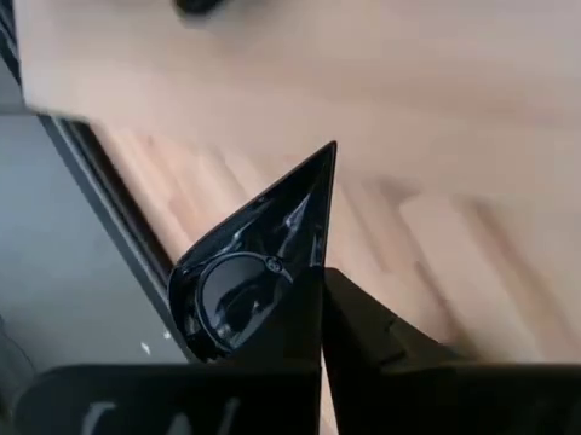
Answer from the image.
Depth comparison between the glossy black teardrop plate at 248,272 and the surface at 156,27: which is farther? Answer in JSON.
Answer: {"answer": "surface at 156,27"}
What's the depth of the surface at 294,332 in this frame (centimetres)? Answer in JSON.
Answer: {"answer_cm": 6.9}
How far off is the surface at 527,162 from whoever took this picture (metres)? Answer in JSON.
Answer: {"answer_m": 0.158}
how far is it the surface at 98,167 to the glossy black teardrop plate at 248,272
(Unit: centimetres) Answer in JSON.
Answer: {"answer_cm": 39.6}
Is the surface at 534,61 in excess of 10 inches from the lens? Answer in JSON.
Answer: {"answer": false}
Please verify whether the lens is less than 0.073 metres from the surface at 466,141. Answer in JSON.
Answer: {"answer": false}
